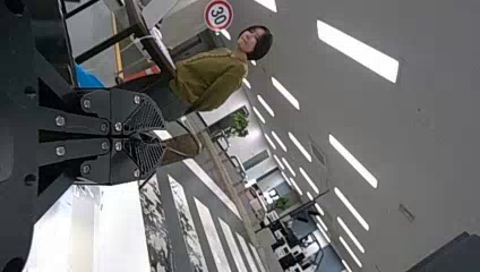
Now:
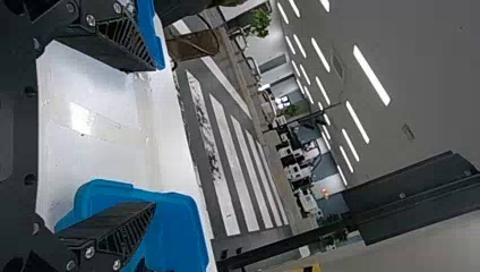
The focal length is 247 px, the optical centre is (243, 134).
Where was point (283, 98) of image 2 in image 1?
[271, 191]
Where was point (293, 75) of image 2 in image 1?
[277, 168]
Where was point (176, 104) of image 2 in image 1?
[140, 218]
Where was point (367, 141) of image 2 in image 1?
[366, 227]
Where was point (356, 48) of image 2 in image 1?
[331, 136]
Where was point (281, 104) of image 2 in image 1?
[270, 199]
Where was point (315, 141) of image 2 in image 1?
[312, 234]
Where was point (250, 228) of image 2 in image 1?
out of view
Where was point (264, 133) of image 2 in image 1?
[256, 232]
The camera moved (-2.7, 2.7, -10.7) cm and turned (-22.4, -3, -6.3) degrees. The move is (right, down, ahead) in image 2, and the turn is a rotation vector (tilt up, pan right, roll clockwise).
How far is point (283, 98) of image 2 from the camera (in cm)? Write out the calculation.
Same point in image 1: (271, 191)
Lens distortion: small
Without the rotation = (271, 191) rotated by (22.4, 3, 6.3) degrees = (283, 97)
Shift in y = 97 - 98 = -1 px, too small to triangulate
Depth by eye ~ 762.8 cm
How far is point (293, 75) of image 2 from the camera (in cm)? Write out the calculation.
Same point in image 1: (277, 168)
Lens distortion: small
Without the rotation = (277, 168) rotated by (22.4, 3, 6.3) degrees = (293, 74)
Shift in y = 74 - 75 = -1 px, too small to triangulate
Depth by eye ~ 741.0 cm
